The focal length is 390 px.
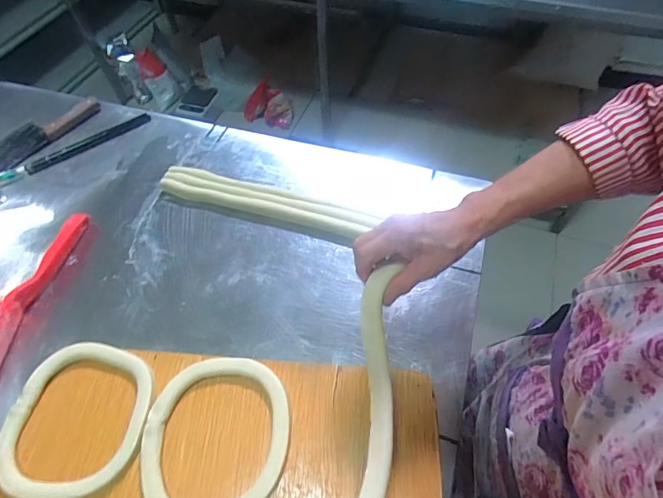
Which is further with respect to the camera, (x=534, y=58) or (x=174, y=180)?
(x=534, y=58)

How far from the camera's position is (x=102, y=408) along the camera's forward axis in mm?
488

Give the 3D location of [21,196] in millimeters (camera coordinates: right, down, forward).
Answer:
(-539, -92, 681)

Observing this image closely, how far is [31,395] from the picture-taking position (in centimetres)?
48.4

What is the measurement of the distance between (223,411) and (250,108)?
59.31 inches

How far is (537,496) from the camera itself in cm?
33.3

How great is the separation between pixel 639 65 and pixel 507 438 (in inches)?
93.82

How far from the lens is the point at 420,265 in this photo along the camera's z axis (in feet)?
1.272

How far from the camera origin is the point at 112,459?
0.452 metres

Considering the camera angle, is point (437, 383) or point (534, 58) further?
point (534, 58)

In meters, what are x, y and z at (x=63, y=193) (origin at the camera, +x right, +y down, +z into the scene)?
(-0.474, -0.098, 0.692)

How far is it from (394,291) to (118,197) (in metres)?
0.538

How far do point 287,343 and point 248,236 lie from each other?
7.44 inches

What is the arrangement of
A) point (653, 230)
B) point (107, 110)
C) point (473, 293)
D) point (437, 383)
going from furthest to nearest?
point (107, 110)
point (473, 293)
point (437, 383)
point (653, 230)

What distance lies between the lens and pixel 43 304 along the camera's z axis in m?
0.573

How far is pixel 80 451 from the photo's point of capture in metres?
0.464

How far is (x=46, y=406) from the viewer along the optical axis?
48.4 centimetres

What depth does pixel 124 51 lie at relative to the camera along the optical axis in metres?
1.803

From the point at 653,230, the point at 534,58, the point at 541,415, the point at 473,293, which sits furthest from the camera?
the point at 534,58

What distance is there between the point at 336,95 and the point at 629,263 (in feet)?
5.787

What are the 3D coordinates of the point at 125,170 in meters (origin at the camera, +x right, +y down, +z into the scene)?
(-0.378, -0.144, 0.719)

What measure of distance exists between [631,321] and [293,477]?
369 millimetres

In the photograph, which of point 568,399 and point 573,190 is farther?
point 573,190
